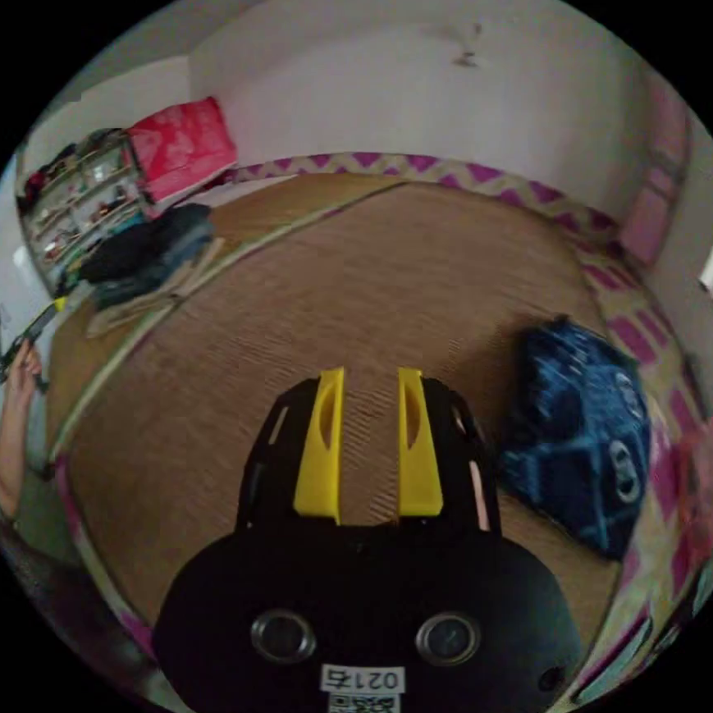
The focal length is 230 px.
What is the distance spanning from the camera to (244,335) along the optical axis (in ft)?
1.400

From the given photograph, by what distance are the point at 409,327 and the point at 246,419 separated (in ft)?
1.029

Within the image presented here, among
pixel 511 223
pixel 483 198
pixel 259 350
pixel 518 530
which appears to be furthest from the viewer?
pixel 483 198

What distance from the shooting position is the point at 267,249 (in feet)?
2.231

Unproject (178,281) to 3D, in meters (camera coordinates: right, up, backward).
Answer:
(-0.504, 0.218, -0.536)

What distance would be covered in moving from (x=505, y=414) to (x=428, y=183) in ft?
5.909

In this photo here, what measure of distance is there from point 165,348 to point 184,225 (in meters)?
0.365

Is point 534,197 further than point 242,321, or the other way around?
point 534,197

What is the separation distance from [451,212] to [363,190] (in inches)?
22.26

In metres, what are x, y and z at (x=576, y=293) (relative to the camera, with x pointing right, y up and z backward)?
(0.689, 0.215, -0.519)

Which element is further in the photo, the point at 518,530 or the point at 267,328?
the point at 267,328

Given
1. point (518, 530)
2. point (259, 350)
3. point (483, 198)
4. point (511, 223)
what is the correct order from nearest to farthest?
point (518, 530), point (259, 350), point (511, 223), point (483, 198)

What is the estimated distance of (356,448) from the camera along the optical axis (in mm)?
281

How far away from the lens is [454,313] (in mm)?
445

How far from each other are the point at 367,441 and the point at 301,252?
1.910 ft

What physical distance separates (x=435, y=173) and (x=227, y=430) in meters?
2.018

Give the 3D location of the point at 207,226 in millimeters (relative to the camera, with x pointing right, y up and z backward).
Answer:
(-517, 451, -645)

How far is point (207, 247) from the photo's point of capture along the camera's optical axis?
0.664 m

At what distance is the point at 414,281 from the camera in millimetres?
527

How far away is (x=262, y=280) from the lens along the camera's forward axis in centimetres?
55.5

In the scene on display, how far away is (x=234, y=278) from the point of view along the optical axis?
577 millimetres

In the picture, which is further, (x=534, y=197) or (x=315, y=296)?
(x=534, y=197)

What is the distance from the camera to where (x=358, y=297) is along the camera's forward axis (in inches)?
19.10
